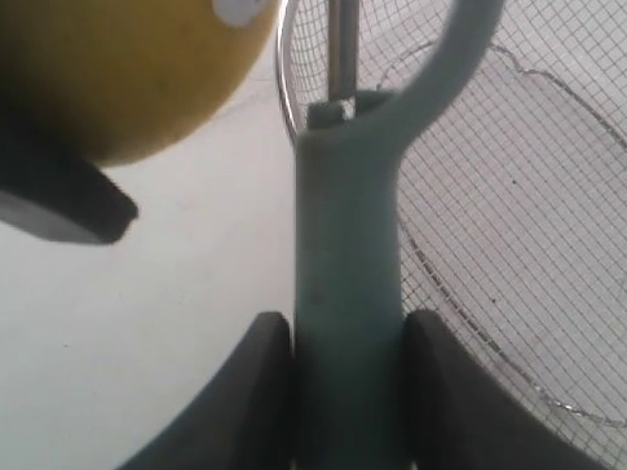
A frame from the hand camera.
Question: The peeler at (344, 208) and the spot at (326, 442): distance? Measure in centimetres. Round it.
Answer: roughly 4 centimetres

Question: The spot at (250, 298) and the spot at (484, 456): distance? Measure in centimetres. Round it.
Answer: roughly 23 centimetres

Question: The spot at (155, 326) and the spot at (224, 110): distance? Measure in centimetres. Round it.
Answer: roughly 11 centimetres

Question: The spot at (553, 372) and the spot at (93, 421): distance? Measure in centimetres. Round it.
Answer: roughly 20 centimetres

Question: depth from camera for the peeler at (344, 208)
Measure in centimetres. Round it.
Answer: roughly 10 centimetres

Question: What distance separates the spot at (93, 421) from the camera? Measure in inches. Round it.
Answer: roughly 11 inches

